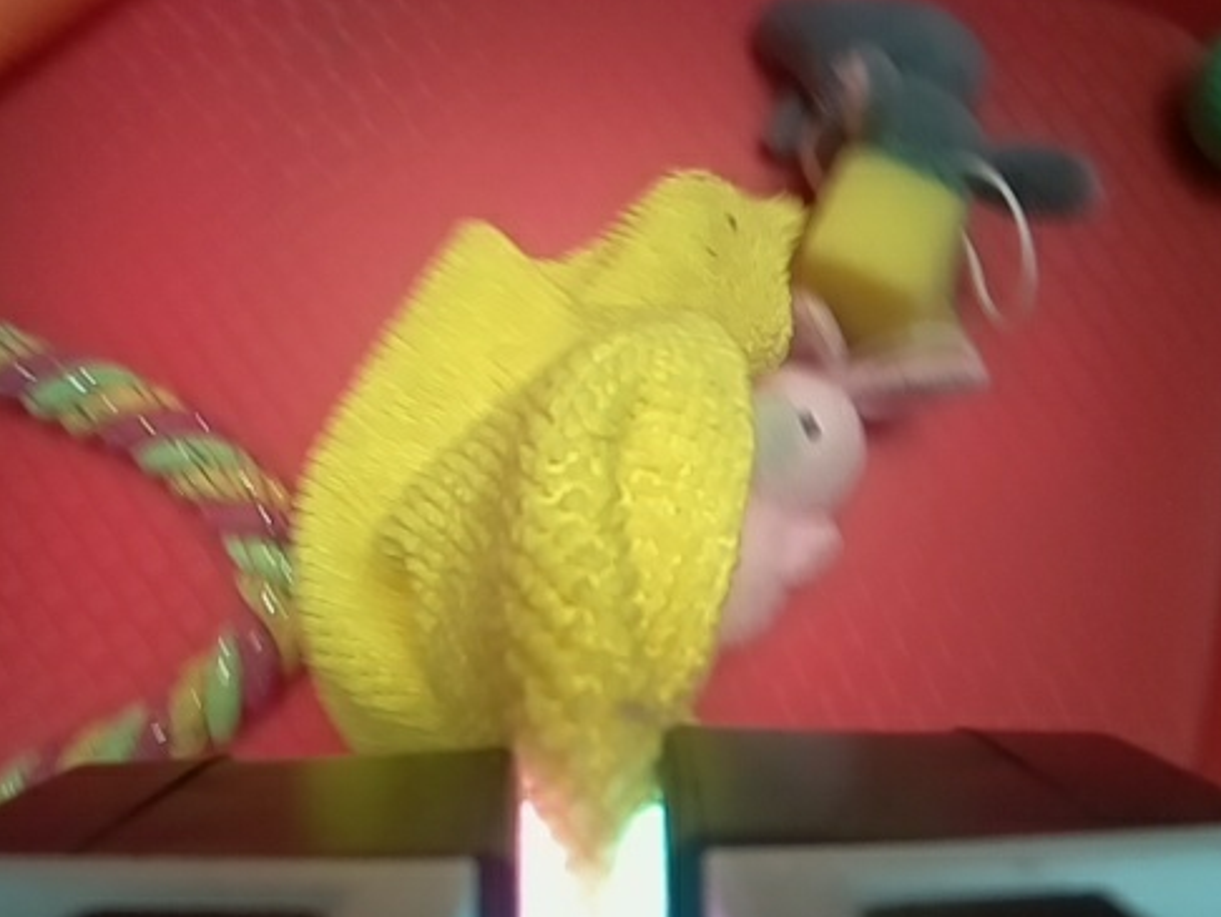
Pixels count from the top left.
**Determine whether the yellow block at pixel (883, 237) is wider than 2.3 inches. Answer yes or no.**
no

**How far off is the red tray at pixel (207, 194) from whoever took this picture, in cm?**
19.7

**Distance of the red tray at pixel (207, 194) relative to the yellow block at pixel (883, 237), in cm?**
15.7

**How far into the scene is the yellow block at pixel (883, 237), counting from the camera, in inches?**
6.9

